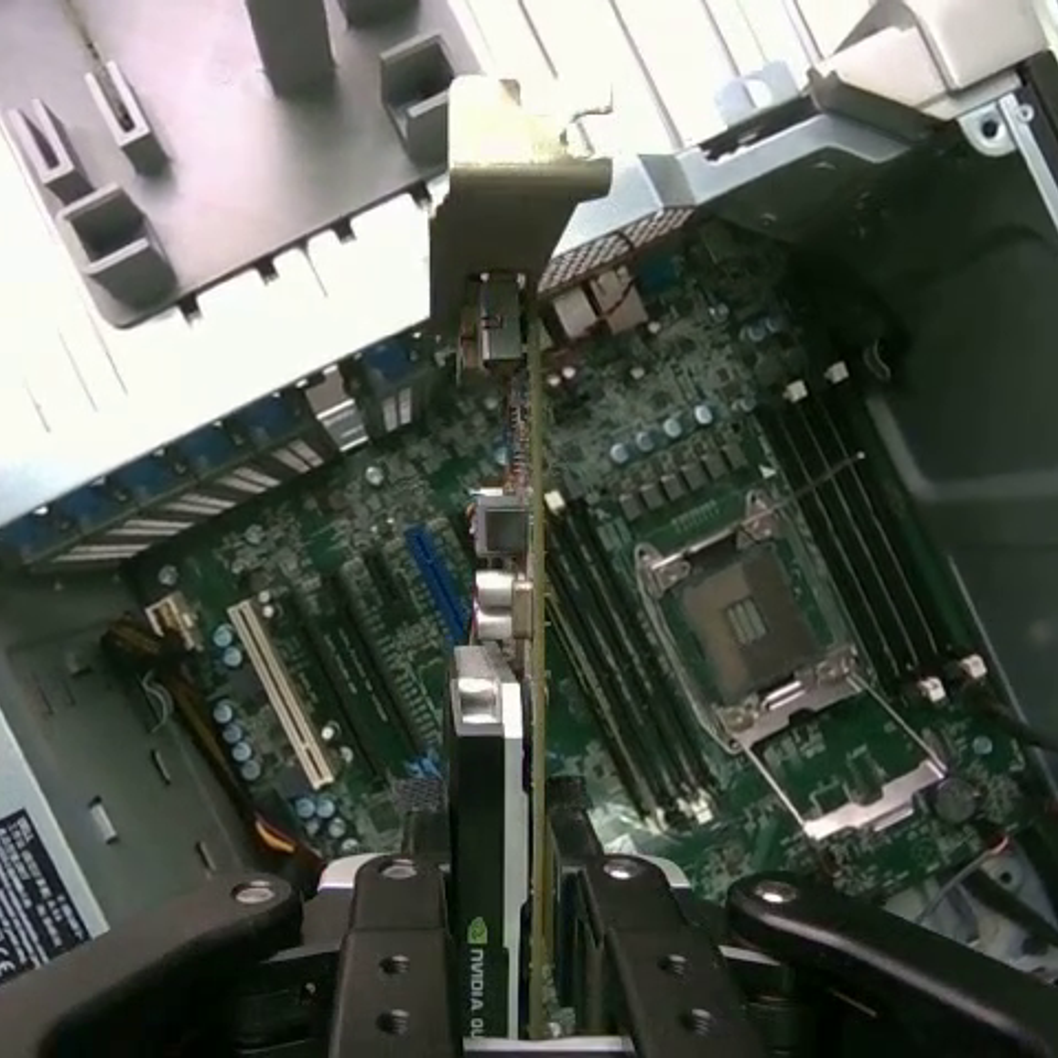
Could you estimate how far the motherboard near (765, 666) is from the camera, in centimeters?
~38.7 cm.
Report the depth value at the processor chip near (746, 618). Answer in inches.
~15.2 in.
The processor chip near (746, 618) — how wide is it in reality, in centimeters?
~4.7 cm.
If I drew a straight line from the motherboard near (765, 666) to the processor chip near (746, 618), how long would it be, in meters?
~0.023 m.
